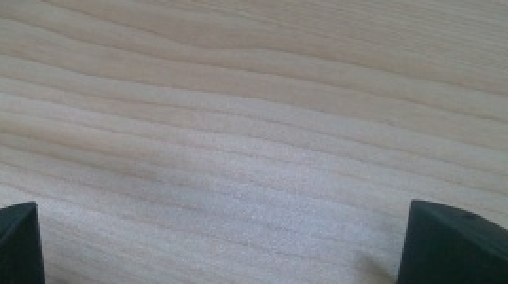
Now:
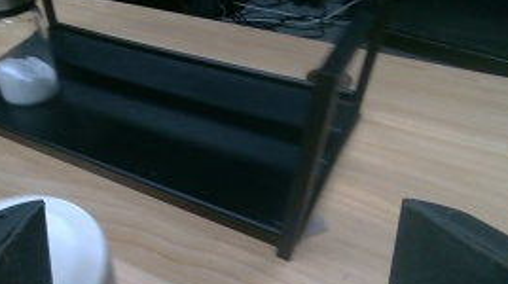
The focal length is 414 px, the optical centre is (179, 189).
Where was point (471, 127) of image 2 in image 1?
out of view
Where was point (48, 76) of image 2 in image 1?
out of view
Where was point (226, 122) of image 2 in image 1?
out of view
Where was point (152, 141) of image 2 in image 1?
out of view
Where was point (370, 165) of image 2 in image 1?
out of view
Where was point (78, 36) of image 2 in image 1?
out of view
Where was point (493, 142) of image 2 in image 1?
out of view
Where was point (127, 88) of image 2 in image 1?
out of view
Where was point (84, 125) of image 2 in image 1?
out of view
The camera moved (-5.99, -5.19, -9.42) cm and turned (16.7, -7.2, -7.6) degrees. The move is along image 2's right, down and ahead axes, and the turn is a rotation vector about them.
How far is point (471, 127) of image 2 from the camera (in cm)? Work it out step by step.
Match in image 1: out of view, so can't triangulate
Depth by eye ≈ 36.7 cm
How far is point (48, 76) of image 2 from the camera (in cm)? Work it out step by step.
Match in image 1: out of view, so can't triangulate
Depth by eye ≈ 38.3 cm
